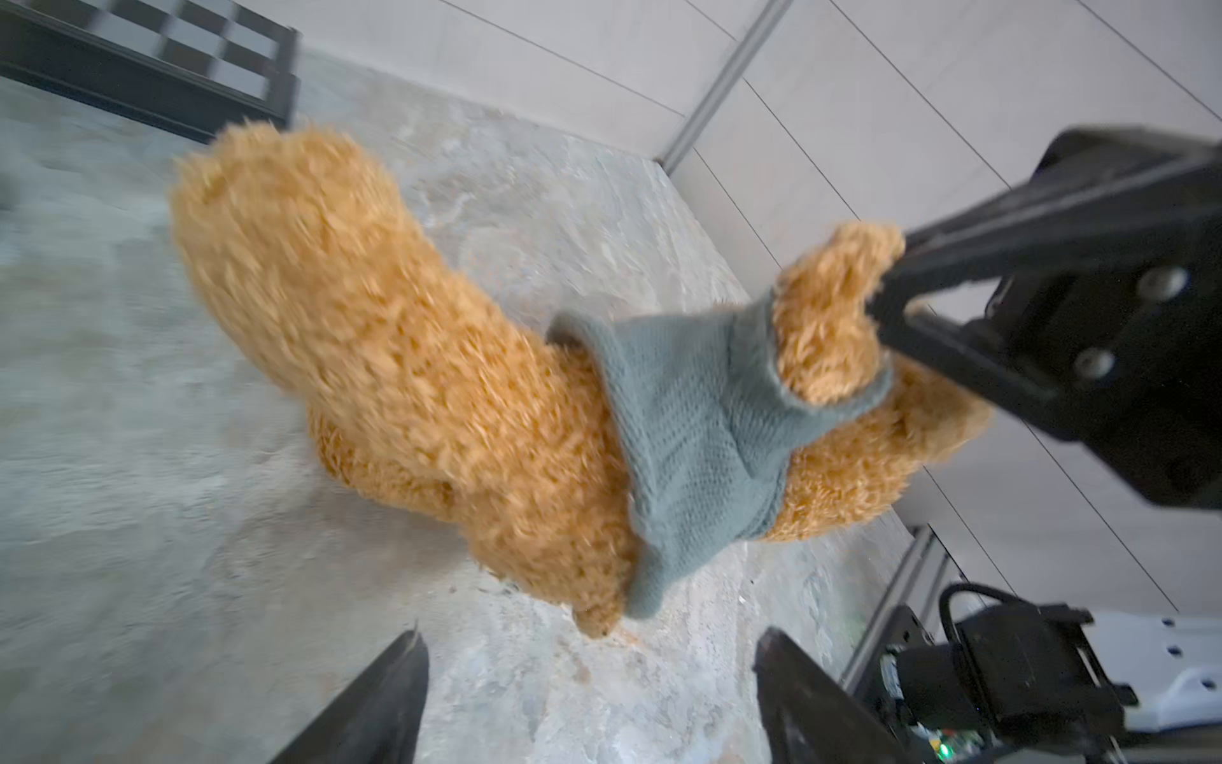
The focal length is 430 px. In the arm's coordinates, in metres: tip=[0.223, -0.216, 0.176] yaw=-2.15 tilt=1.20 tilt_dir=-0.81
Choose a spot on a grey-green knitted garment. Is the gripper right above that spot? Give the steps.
Grey-green knitted garment: pixel (710, 417)
Spot straight below the gripper: (407, 722)
Error right in the picture ~ 0.037 m
Error up in the picture ~ 0.064 m
Picture right, in the arm's axes = (cos(yaw), sin(yaw)) = (cos(-2.15), sin(-2.15)) = (-0.547, -0.837)
Picture up, in the arm's axes = (-sin(yaw), cos(yaw)) = (0.837, -0.547)
Move = error right * picture right + error up * picture up = 0.037 * (-0.547, -0.837) + 0.064 * (0.837, -0.547) = (0.033, -0.066) m
New position = tip + move = (0.223, -0.216) + (0.033, -0.066) = (0.256, -0.282) m
Length of the move = sqrt(0.033**2 + (-0.066)**2) = 0.074 m
Lined up (within 0.02 m)? 0.074 >= 0.02, so no
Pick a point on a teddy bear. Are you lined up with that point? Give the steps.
Teddy bear: pixel (608, 449)
Spot straight below the gripper: (407, 722)
Error right in the picture ~ 0.014 m
Error up in the picture ~ 0.059 m
Picture right, in the arm's axes = (cos(yaw), sin(yaw)) = (cos(-2.15), sin(-2.15)) = (-0.547, -0.837)
Picture up, in the arm's axes = (-sin(yaw), cos(yaw)) = (0.837, -0.547)
Move = error right * picture right + error up * picture up = 0.014 * (-0.547, -0.837) + 0.059 * (0.837, -0.547) = (0.042, -0.044) m
New position = tip + move = (0.223, -0.216) + (0.042, -0.044) = (0.265, -0.260) m
Length of the move = sqrt(0.042**2 + (-0.044)**2) = 0.061 m
Lined up (within 0.02 m)? 0.061 >= 0.02, so no
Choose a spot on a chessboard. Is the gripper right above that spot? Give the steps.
Chessboard: pixel (184, 65)
Spot straight below the gripper: (407, 722)
Error right in the picture ~ -0.235 m
Error up in the picture ~ 0.329 m
Picture right, in the arm's axes = (cos(yaw), sin(yaw)) = (cos(-2.15), sin(-2.15)) = (-0.547, -0.837)
Picture up, in the arm's axes = (-sin(yaw), cos(yaw)) = (0.837, -0.547)
Move = error right * picture right + error up * picture up = -0.235 * (-0.547, -0.837) + 0.329 * (0.837, -0.547) = (0.404, 0.017) m
New position = tip + move = (0.223, -0.216) + (0.404, 0.017) = (0.627, -0.199) m
Length of the move = sqrt(0.404**2 + 0.017**2) = 0.404 m
Lined up (within 0.02 m)? 0.404 >= 0.02, so no
